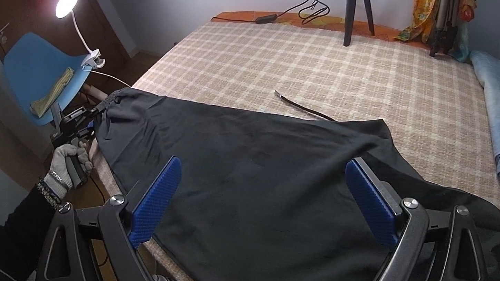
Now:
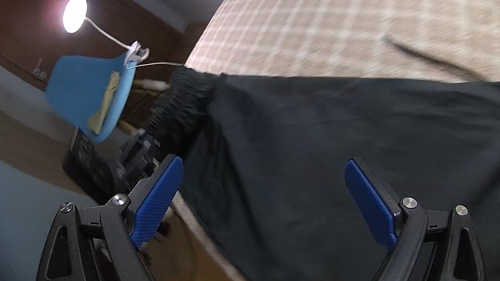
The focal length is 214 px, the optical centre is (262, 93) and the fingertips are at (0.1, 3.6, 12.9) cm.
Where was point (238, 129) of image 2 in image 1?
[168, 132]
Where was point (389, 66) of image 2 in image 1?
[273, 109]
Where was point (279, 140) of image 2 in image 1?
[193, 141]
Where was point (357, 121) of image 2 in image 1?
[243, 135]
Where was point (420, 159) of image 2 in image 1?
[278, 159]
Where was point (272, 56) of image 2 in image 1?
[201, 91]
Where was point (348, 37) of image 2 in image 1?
[253, 89]
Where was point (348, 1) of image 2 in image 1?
[262, 66]
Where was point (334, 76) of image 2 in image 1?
[237, 109]
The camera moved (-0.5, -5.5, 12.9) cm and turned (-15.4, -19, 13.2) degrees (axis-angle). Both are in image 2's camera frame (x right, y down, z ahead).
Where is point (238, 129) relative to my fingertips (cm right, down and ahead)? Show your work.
Same point in image 1: (168, 132)
Lens distortion: too large to triangulate
Depth by eye ~ 26.9 cm
Right of the camera = (x - centre x) * depth / focal length = (238 - 262) * 26.9 / 214 = -3.0 cm
Down from the camera = (y - centre y) * depth / focal length = (129 - 93) * 26.9 / 214 = 4.5 cm
From the fingertips = (right, down, depth) - fingertips = (-3.0, 4.5, 26.9) - (0.1, 3.6, 12.9) = (-3.1, 0.9, 14.0) cm
Between the fingers? no
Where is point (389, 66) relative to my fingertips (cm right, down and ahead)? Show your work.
Same point in image 1: (273, 109)
Lens distortion: too large to triangulate
Depth by eye ~ 18.8 cm
Right of the camera ~ 12.9 cm
Down from the camera ~ -2.7 cm
From the fingertips = (right, down, depth) - fingertips = (12.9, -2.7, 18.8) - (0.1, 3.6, 12.9) = (12.8, -6.3, 5.9) cm
Between the fingers? no
